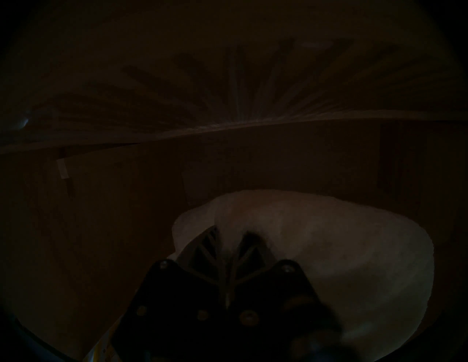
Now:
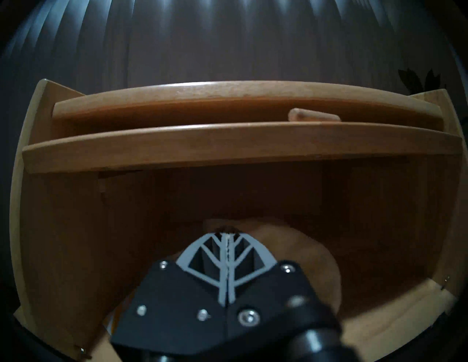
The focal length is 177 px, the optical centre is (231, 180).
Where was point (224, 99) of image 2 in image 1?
moved
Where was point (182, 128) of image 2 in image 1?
moved
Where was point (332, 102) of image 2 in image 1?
moved
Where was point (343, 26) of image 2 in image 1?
out of view
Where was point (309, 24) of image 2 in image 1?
out of view
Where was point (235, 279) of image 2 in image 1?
on the gripper
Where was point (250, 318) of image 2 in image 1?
on the gripper
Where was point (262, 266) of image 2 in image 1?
on the gripper
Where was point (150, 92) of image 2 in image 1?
moved
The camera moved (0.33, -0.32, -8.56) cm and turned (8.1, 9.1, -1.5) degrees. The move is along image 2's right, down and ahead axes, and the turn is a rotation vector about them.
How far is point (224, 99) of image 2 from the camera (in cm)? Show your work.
Match in image 1: it moved, so can't triangulate
Estimated depth ≈ 11.9 cm
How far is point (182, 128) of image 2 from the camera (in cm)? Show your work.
Match in image 1: it moved, so can't triangulate
Estimated depth ≈ 9.1 cm
